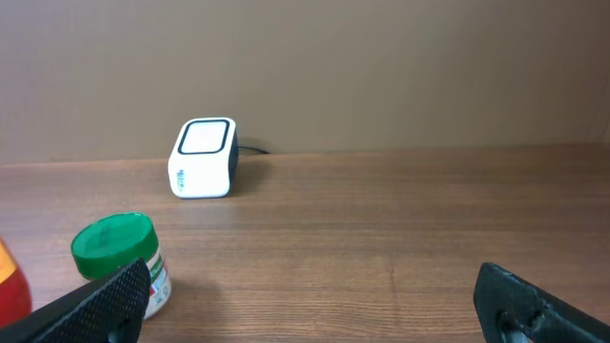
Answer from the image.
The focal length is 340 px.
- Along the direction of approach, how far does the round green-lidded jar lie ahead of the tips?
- It's 16.0cm.
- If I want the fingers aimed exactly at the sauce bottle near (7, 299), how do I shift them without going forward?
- Go 23.7cm to the left and 13.8cm down.
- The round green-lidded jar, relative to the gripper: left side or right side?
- Should be left.
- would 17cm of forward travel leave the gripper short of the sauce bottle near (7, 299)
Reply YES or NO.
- NO.
